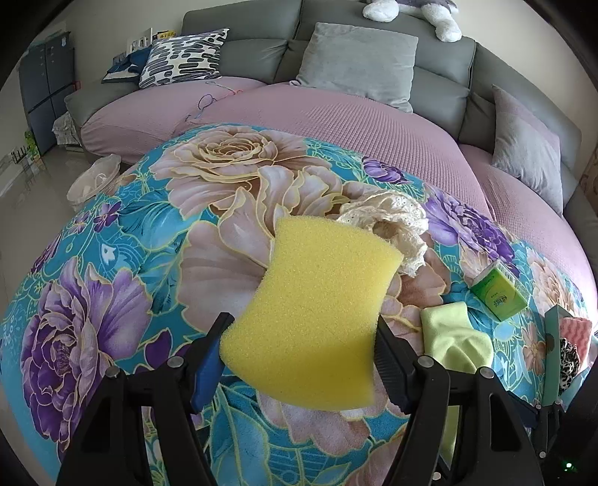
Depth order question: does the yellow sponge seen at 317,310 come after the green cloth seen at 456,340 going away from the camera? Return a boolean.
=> false
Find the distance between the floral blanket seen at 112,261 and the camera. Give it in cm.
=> approx. 17.1 cm
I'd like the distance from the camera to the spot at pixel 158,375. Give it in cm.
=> approx. 6.3 cm
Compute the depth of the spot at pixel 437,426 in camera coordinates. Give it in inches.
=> approx. 1.7 in
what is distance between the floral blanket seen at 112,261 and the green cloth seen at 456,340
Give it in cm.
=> approx. 32.9 cm
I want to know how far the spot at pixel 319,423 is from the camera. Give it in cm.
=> approx. 12.7 cm
